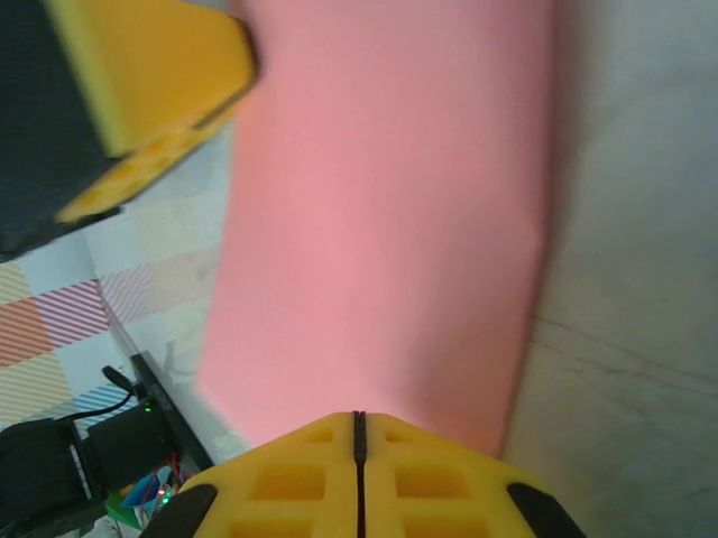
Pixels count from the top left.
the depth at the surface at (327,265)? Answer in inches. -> ~4.4 inches
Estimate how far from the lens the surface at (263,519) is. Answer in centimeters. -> ~5.6 centimeters
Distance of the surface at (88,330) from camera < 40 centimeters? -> no
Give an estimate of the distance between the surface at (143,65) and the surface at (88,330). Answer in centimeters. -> ~64.7 centimeters
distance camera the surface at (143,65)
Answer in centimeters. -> ~8.9 centimeters
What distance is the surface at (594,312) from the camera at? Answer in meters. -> ~0.061 meters
